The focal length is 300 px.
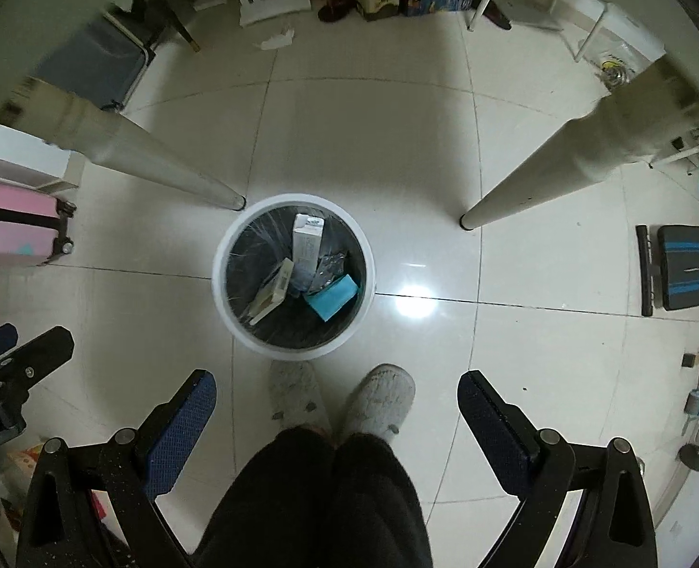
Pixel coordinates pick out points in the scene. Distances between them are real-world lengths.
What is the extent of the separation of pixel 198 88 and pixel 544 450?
1.054 metres

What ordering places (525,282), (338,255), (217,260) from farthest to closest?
1. (525,282)
2. (338,255)
3. (217,260)

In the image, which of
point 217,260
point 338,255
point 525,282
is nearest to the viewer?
point 217,260

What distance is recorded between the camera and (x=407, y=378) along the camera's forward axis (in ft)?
2.078

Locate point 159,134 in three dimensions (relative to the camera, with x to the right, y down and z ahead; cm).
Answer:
(-57.6, -46.6, 70.5)

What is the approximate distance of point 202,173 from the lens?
1.571 ft

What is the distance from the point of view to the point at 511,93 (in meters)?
0.659

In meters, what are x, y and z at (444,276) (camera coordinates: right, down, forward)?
(0.219, -0.019, 0.666)

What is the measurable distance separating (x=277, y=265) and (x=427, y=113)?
54.1 centimetres

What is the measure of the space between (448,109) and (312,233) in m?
0.546

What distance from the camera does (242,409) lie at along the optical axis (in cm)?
68.4

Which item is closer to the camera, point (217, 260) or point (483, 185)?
point (217, 260)

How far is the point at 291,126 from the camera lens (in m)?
0.684

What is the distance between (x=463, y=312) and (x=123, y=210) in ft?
3.262

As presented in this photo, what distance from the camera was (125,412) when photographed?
70.2 cm

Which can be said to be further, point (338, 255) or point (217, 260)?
point (338, 255)

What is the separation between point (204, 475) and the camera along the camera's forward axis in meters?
0.690

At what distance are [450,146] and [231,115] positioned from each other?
593 millimetres

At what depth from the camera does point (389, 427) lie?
0.590 m

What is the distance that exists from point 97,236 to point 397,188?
934mm

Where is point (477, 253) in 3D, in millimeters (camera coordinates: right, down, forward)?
(304, -71, 663)

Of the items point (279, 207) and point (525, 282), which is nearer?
point (279, 207)

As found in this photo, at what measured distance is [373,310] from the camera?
0.673 metres
